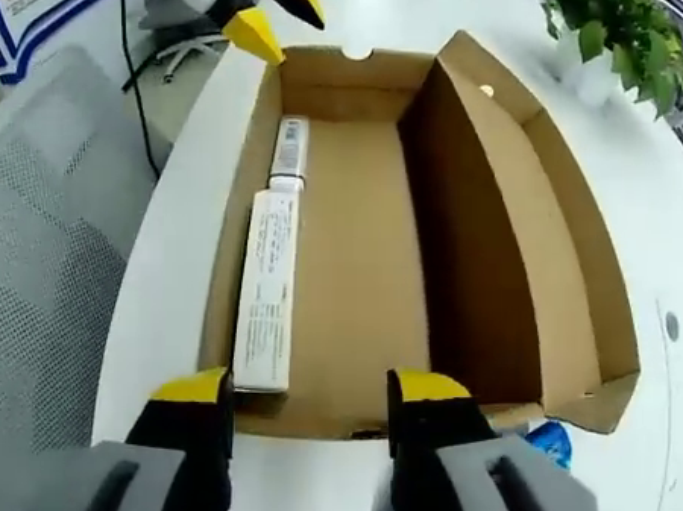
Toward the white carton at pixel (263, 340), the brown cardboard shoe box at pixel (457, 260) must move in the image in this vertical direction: down.
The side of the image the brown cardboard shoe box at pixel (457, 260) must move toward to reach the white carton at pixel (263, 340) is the left.
